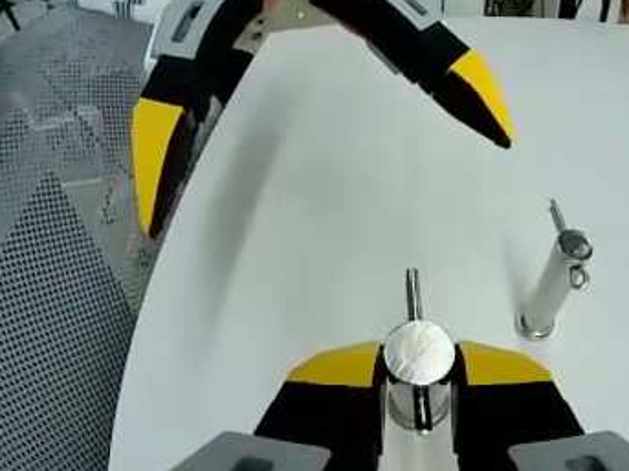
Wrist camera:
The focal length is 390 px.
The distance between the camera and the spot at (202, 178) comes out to 27.0 cm.
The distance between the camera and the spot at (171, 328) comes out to 19.6 cm.
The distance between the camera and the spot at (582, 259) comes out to 10.3 cm.
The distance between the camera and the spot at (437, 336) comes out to 10.7 cm.
